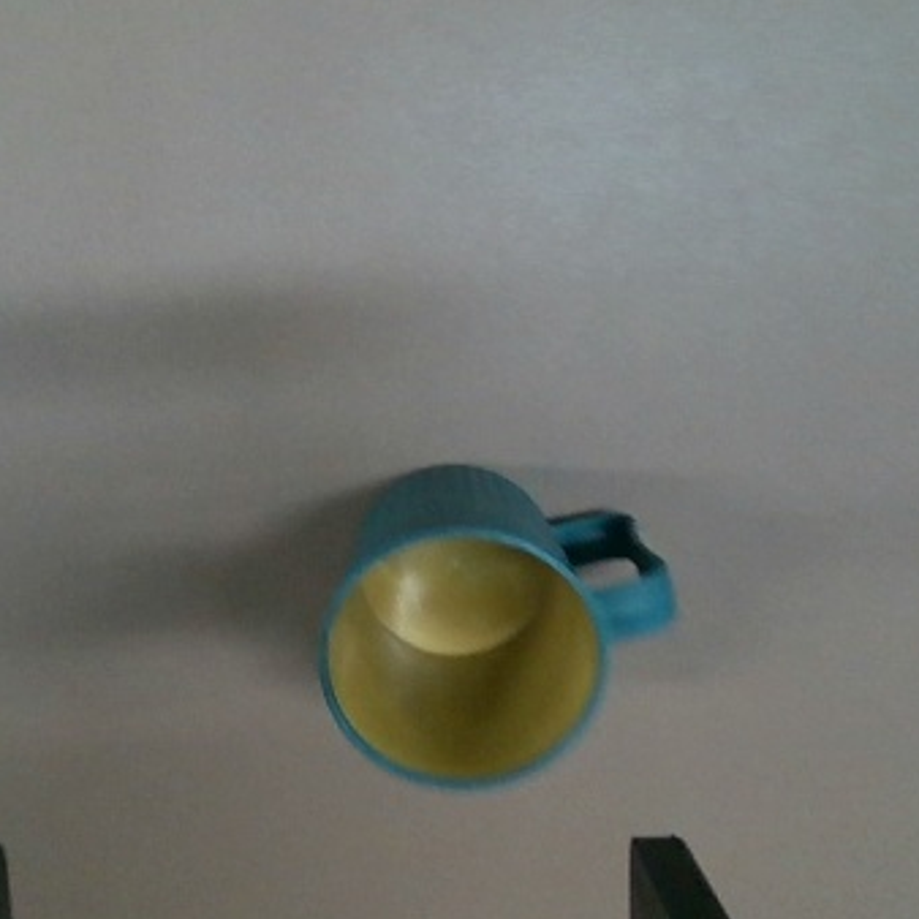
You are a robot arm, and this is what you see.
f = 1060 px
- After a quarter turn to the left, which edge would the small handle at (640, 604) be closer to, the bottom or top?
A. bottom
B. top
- B.
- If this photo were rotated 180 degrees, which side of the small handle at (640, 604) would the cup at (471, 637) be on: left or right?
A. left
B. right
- B.
